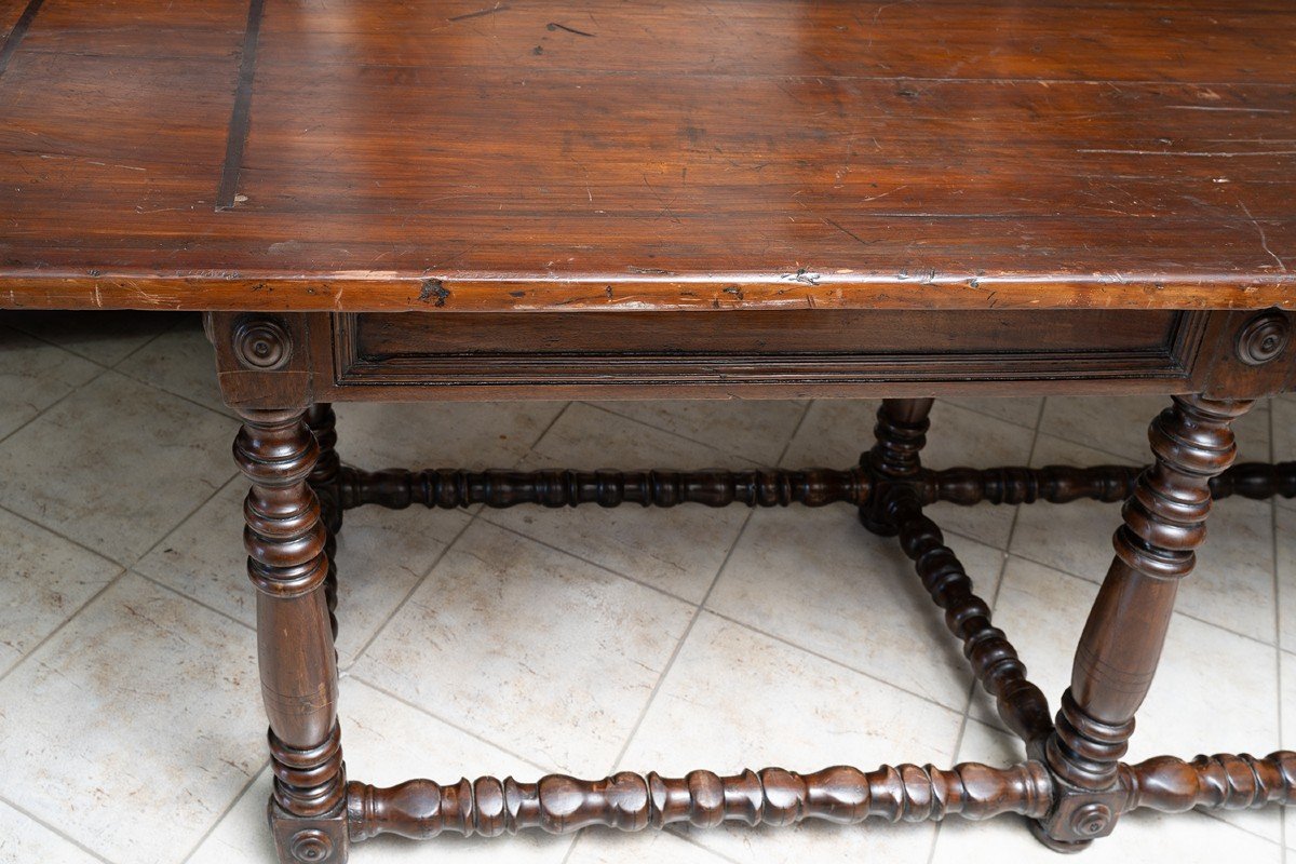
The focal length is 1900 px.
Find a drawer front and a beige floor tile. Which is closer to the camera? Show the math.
Drawer front: at (758, 355), depth ≈ 155.9 cm
Beige floor tile: at (529, 649), depth ≈ 204.2 cm
Comparison: 155.9 < 204.2
Closer: drawer front
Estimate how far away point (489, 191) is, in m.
1.518
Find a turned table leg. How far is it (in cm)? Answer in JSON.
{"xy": [1134, 618], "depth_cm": 173.1}
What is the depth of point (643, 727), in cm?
196.1
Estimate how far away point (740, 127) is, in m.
1.627
